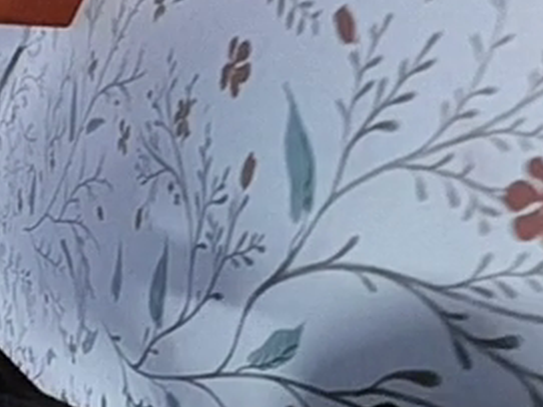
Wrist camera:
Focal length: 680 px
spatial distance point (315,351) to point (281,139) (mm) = 50
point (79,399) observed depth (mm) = 332
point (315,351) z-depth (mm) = 147
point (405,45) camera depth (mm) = 123
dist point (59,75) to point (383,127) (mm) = 279
